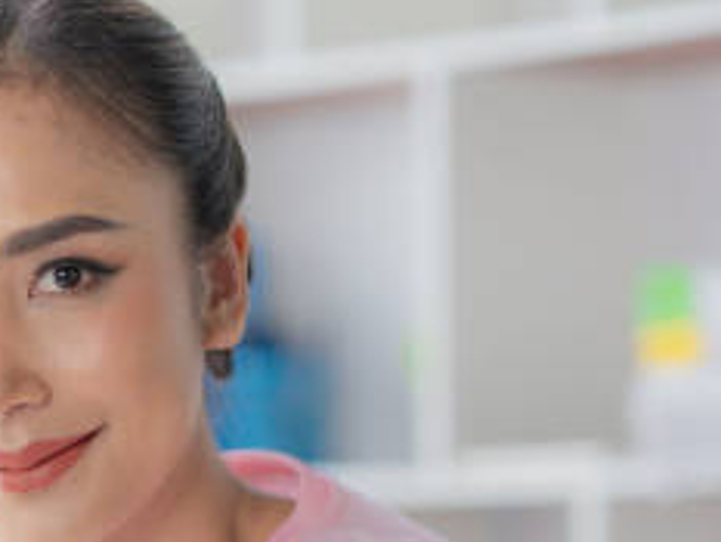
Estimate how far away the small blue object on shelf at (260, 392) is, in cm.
310.6
